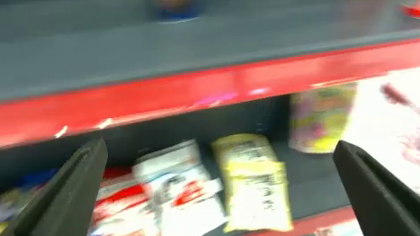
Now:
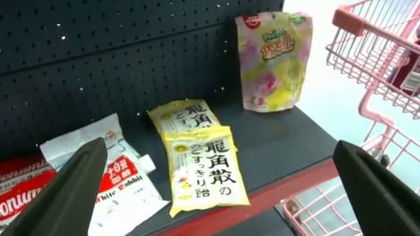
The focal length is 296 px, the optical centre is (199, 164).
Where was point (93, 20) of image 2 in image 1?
hidden
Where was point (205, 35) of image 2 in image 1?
hidden
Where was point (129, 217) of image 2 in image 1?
[198, 227]
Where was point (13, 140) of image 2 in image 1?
[113, 154]
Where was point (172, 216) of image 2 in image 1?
[225, 232]
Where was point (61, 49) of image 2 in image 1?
hidden
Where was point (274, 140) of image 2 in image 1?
[316, 179]
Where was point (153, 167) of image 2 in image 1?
[219, 190]
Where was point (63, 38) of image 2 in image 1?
hidden
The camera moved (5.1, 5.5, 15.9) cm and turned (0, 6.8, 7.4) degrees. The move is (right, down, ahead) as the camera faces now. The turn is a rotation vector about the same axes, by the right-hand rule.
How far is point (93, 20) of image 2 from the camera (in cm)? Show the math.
Same point in image 1: hidden, so can't triangulate
Depth ≈ 50.1 cm
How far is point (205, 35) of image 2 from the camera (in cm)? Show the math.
Same point in image 1: hidden, so can't triangulate
Depth ≈ 61.0 cm
